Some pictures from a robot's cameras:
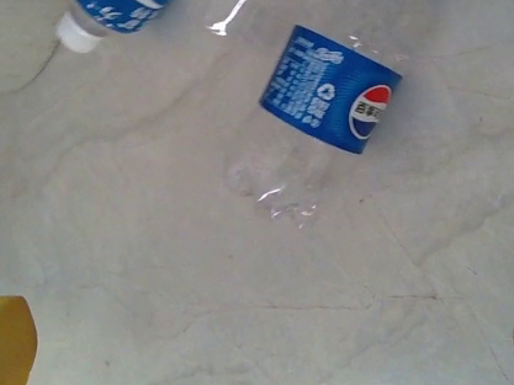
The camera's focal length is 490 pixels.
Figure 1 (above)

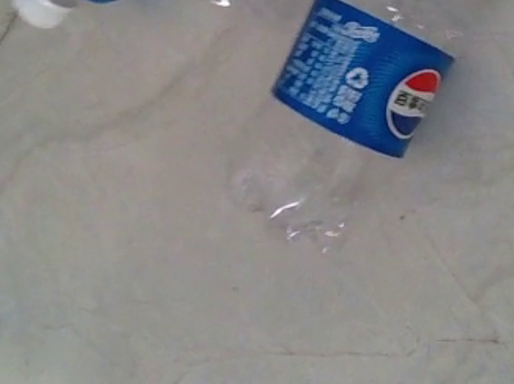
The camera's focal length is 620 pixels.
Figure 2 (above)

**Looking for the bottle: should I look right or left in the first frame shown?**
right

